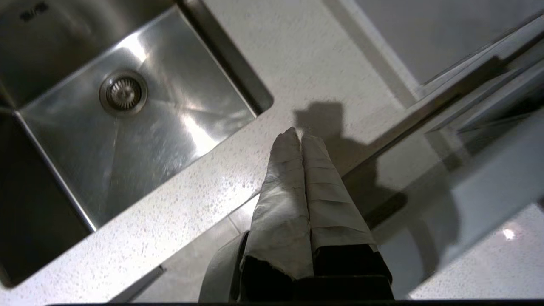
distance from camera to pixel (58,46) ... 56.4 cm.
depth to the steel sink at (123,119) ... 63.9 cm.
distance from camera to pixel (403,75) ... 40.4 cm.
